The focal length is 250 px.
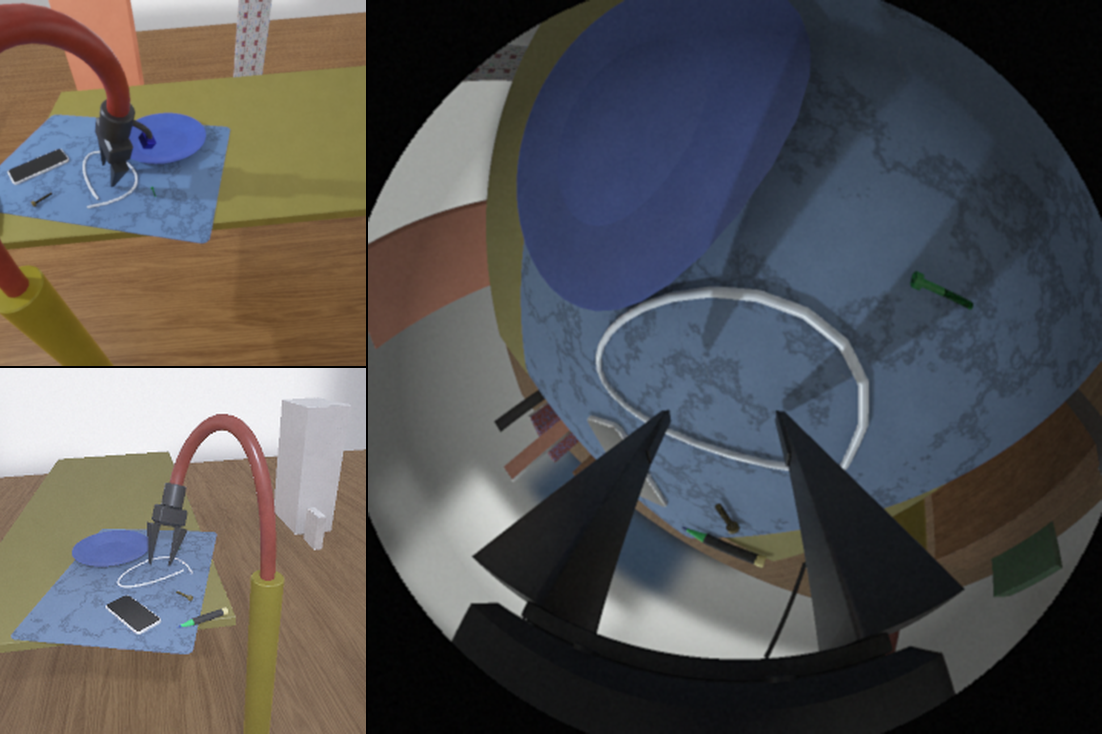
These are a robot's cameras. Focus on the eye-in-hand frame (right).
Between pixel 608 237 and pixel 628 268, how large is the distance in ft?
0.117

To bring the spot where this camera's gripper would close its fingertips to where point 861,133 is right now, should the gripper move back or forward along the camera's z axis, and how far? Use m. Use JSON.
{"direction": "back", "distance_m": 0.081}

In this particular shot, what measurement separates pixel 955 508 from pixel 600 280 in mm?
1526

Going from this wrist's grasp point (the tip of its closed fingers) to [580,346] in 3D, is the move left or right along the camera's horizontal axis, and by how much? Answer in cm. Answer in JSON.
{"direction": "left", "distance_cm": 14.3}

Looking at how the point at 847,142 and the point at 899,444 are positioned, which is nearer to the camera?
the point at 847,142

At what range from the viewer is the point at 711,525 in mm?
280

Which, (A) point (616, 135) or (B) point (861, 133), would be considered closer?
(B) point (861, 133)

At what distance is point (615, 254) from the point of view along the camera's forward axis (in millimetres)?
124

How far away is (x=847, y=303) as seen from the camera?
9.9 cm

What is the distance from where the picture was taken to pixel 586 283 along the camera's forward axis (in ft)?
0.446

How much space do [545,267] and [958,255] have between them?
26.2 centimetres

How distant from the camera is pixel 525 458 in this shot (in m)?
1.035

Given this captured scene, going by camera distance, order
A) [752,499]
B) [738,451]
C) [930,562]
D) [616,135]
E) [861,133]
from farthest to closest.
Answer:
1. [752,499]
2. [738,451]
3. [616,135]
4. [861,133]
5. [930,562]

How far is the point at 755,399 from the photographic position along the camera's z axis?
0.477 ft

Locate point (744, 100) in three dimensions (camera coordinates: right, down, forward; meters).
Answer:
(0.004, -0.110, 0.058)

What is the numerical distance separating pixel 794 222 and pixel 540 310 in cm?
28.5

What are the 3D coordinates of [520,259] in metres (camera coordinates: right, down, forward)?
(-0.269, -0.136, 0.203)

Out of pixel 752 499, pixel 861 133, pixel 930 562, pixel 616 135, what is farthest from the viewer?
pixel 752 499

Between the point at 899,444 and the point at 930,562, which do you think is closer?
the point at 930,562

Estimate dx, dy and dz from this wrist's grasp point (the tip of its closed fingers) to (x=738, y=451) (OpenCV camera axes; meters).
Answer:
(0.010, 0.035, 0.037)

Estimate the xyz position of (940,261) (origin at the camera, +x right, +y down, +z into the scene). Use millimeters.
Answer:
(86, -44, 71)

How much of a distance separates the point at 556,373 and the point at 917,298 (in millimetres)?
373

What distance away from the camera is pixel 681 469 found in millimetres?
227

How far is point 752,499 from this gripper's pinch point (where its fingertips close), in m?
0.114

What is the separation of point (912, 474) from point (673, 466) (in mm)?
214

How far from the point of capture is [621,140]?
0.092m

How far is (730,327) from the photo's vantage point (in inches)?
5.10
